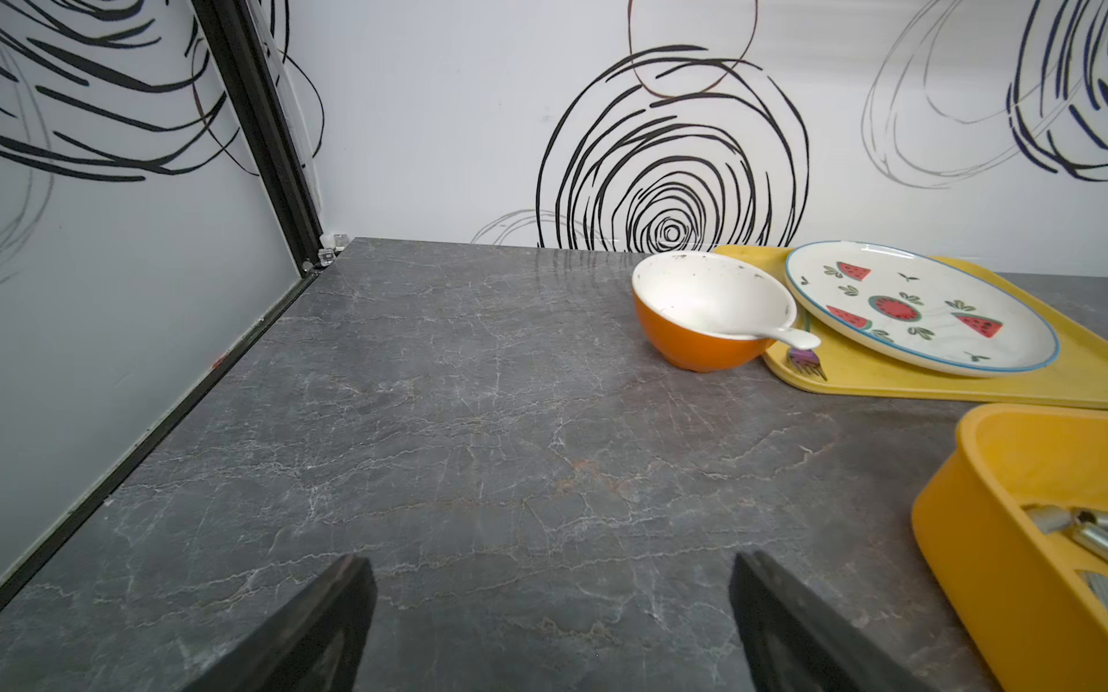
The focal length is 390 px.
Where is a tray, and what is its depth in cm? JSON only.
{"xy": [863, 373], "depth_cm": 30.8}
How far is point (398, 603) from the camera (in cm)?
18.1
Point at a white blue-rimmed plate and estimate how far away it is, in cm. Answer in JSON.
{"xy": [898, 301], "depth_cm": 37.6}
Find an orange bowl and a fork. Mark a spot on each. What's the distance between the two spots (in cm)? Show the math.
Orange bowl: pixel (698, 292), depth ≈ 33.8 cm
Fork: pixel (805, 361), depth ≈ 30.8 cm
Gap across the image ≈ 9.3 cm
Depth gap = 33.8 - 30.8 = 3.0 cm
Total distance = √(gap across the image² + depth gap²) = √(9.3² + 3.0²) = 9.8 cm
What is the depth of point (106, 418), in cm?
26.1
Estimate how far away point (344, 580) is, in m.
0.082
